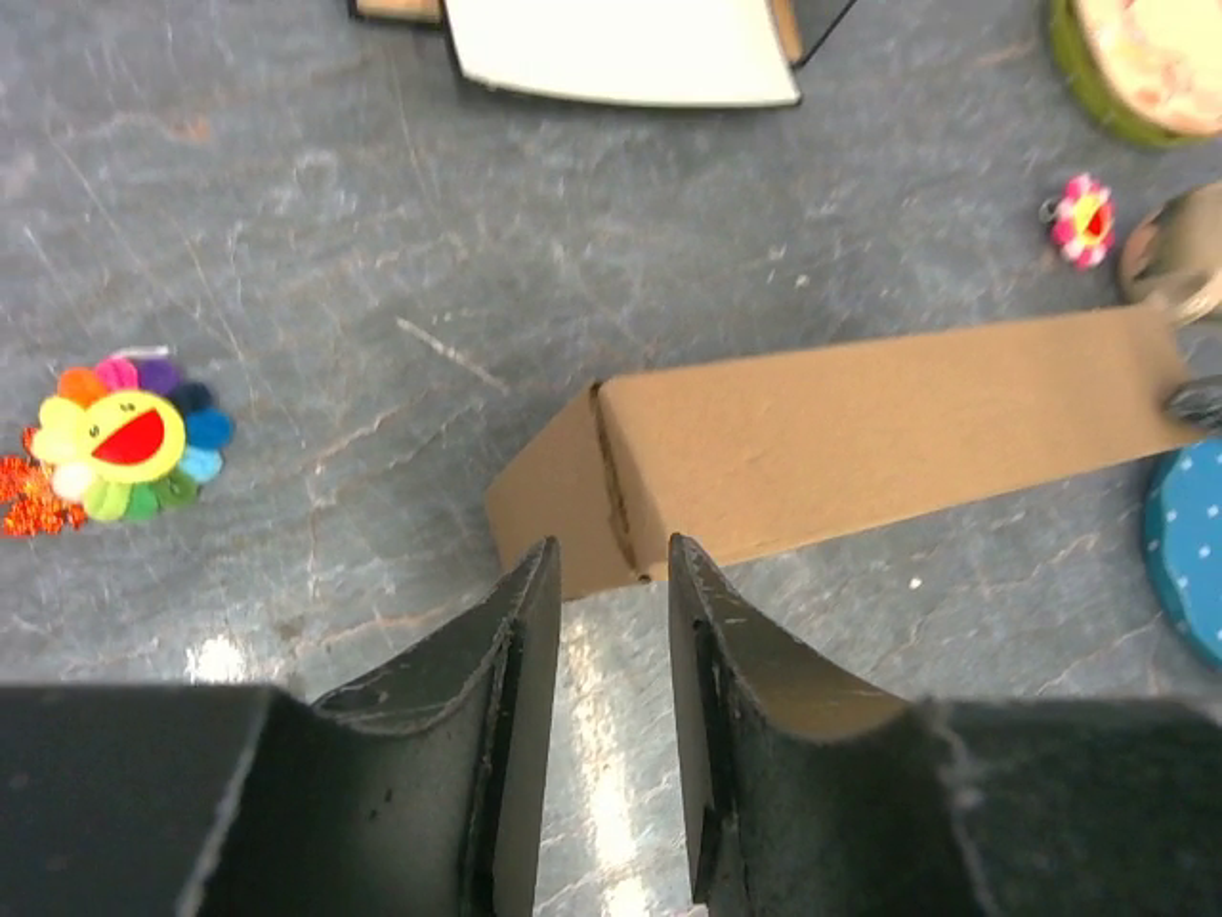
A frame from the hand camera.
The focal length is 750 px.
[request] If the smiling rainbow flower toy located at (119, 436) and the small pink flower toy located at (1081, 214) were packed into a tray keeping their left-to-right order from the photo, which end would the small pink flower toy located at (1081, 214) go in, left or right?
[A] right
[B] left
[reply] A
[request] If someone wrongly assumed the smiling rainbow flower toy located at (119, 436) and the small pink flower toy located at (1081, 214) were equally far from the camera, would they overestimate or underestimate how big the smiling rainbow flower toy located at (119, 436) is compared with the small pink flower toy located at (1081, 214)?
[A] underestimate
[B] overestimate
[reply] B
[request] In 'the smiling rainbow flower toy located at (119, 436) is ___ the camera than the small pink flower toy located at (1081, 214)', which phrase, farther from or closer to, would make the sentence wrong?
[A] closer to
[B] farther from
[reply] B
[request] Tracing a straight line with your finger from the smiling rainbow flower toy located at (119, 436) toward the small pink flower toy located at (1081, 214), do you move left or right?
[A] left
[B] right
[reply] B
